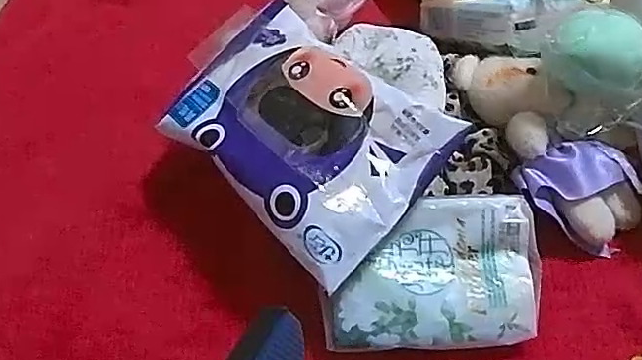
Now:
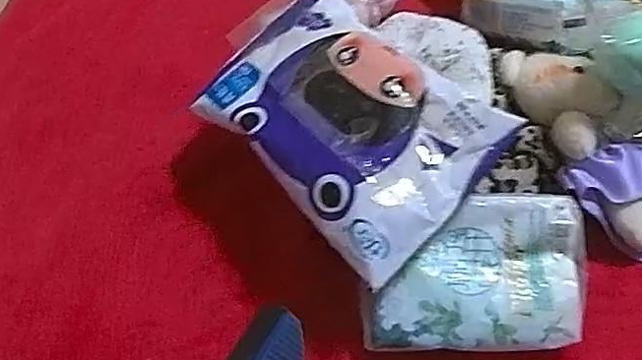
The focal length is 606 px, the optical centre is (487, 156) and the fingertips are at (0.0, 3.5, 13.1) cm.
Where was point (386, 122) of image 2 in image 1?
[335, 132]
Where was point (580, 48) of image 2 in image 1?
[532, 50]
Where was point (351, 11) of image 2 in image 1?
[304, 26]
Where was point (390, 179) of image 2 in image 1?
[340, 186]
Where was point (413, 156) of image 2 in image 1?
[362, 164]
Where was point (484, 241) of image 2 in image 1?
[438, 242]
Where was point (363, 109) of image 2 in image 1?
[314, 120]
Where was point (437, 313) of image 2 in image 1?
[393, 313]
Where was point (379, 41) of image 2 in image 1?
[330, 54]
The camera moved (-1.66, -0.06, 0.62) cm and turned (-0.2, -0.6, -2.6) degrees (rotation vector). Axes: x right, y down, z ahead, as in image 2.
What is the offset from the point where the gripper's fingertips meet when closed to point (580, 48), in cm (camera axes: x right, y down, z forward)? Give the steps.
Match in image 1: (532, 50)
Lens distortion: small
Without the rotation = (532, 50) rotated by (0.2, 0.6, 2.6) degrees = (543, 50)
Shift in x = 543 - 580 = -37 px
Pixels from centre = 543 - 487 = 56 px
Depth = (focal length * move right - pixels from centre * move ahead) / shift = (606 * (-1.66) - 56 * 0.62) / (-37) = (-1005.96 - 34.72) / (-37) = -1040.68 / (-37) = 28.1 cm
Right of the camera = (x - centre x) * depth / focal length = (580 - 487) * 28.1 / 606 = 4.3 cm
Down from the camera = (y - centre y) * depth / focal length = (48 - 156) * 28.1 / 606 = -5.0 cm
From the fingertips = (right, down, depth) - fingertips = (4.3, -5.0, 28.1) - (0.0, 3.5, 13.1) = (4.3, -8.5, 15.0) cm
Between the fingers? no
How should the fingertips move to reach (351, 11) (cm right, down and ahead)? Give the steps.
Match in image 1: (304, 26)
Lens distortion: too large to triangulate
Estimated depth ~ 23.2 cm
Right of the camera ~ -5.4 cm
Down from the camera ~ -5.8 cm
From the fingertips = (right, down, depth) - fingertips = (-5.4, -5.8, 23.2) - (0.0, 3.5, 13.1) = (-5.4, -9.3, 10.1) cm
Between the fingers? no
